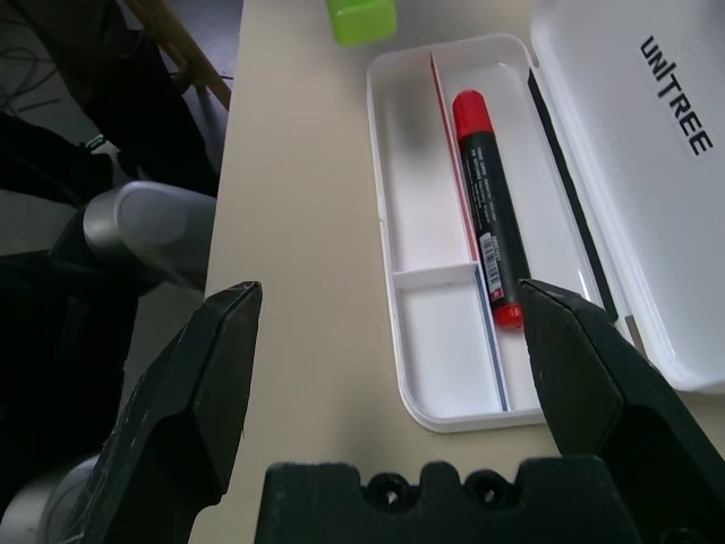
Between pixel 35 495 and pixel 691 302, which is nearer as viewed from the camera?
pixel 691 302

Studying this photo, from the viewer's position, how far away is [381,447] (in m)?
0.17

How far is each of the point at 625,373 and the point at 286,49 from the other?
0.27 m

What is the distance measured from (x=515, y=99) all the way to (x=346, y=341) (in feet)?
0.49

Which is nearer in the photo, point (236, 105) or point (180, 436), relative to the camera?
point (180, 436)

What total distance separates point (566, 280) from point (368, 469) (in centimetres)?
11.0

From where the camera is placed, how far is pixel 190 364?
0.08 metres

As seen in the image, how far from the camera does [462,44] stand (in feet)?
0.79

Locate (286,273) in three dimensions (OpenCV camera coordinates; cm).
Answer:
(-3.3, 0.1, 21.1)

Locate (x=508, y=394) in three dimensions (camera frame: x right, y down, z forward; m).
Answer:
(0.057, 0.046, 0.165)

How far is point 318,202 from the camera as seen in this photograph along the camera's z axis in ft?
0.74

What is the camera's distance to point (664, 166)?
0.15 m

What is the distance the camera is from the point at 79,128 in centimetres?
141.5

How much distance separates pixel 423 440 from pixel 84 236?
1.125 feet

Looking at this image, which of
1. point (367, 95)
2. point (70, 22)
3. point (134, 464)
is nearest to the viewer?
point (134, 464)

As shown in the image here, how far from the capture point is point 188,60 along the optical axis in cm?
110.2

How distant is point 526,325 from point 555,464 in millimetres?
56

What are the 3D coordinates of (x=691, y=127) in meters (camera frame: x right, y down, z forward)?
(0.109, -0.047, 0.142)

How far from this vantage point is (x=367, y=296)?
0.654ft

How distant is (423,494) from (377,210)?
17.1cm

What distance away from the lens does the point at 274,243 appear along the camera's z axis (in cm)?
21.9

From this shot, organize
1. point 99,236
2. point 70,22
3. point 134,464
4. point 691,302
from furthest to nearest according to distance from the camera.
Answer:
point 70,22
point 99,236
point 691,302
point 134,464
